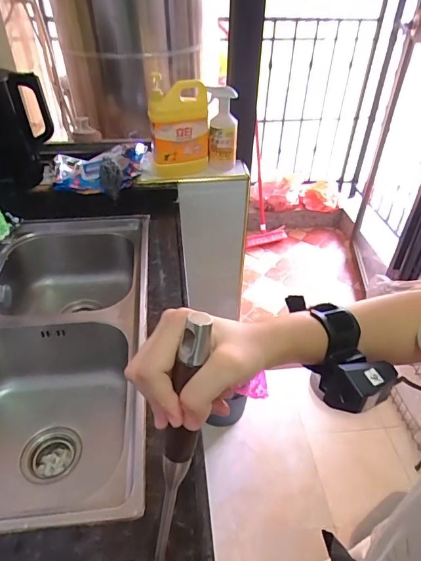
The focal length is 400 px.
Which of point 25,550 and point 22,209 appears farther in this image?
point 22,209

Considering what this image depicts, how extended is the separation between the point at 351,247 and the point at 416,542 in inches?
90.14

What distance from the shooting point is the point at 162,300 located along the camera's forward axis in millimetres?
814

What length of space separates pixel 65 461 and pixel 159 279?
0.404m

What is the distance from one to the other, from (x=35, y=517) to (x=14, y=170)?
871mm

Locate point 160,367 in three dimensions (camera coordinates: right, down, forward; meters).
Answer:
(-0.032, 0.057, 0.262)

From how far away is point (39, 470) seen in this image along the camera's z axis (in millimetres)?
780

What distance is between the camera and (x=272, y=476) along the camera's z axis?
50.88 inches

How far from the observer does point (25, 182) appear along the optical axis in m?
1.093

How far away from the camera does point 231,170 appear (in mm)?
1187

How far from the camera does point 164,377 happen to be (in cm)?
26.3

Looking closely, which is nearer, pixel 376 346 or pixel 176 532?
pixel 376 346

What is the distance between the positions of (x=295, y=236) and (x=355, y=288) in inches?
20.24

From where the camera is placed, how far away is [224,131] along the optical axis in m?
1.111

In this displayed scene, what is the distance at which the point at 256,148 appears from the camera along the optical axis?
8.130ft

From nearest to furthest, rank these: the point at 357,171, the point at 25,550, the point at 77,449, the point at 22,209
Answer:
the point at 25,550, the point at 77,449, the point at 22,209, the point at 357,171

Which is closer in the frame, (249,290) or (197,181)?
(197,181)

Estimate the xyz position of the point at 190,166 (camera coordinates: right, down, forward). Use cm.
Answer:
(-5.4, -31.1, 109.4)

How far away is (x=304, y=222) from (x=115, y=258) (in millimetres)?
1786

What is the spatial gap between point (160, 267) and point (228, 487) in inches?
31.21

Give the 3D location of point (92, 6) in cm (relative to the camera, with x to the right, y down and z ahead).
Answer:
(-34.8, -80.6, 118.2)

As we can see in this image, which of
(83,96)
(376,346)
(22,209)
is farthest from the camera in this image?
(83,96)

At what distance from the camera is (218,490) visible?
1252mm
